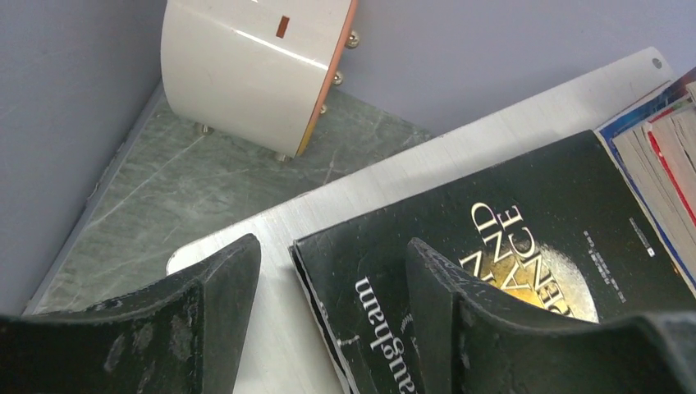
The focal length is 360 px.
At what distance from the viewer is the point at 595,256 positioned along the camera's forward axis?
19.5 cm

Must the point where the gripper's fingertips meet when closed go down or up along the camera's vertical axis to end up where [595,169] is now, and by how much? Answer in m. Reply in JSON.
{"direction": "up", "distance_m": 0.036}

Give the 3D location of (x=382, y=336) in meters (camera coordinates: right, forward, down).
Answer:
(0.014, 0.141, 0.055)

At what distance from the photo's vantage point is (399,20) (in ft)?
1.64

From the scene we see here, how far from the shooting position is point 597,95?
308 millimetres

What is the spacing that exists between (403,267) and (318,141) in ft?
1.55

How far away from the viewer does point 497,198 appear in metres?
0.19

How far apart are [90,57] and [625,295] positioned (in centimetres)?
51.3

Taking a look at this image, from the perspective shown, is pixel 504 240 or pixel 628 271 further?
pixel 628 271

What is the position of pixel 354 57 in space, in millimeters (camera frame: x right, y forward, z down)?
(12, 582, -233)

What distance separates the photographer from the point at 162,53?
1.179ft

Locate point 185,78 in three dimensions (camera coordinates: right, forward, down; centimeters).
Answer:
(-17.5, 38.0, -13.0)

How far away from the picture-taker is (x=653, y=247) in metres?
0.21

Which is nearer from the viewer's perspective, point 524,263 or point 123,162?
point 524,263

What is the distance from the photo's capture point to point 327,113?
627mm

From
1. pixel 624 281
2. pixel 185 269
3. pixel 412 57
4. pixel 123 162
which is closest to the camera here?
pixel 185 269

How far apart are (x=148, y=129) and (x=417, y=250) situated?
0.52 meters

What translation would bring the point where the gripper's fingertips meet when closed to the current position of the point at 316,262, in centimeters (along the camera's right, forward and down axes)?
(-0.6, -0.4, 0.8)

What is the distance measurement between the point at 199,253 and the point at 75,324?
116mm

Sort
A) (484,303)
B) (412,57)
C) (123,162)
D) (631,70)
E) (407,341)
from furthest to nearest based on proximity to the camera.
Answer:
(412,57) → (123,162) → (631,70) → (407,341) → (484,303)

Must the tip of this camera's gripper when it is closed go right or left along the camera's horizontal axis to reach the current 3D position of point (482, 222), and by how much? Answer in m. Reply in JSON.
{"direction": "right", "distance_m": 0.074}

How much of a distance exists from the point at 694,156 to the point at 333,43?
0.30 metres

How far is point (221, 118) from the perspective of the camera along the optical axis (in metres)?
0.43

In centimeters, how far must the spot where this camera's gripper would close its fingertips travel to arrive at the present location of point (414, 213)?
4.3

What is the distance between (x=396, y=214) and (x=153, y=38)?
1.657 feet

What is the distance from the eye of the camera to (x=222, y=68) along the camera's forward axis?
0.37 m

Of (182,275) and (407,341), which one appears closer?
(182,275)
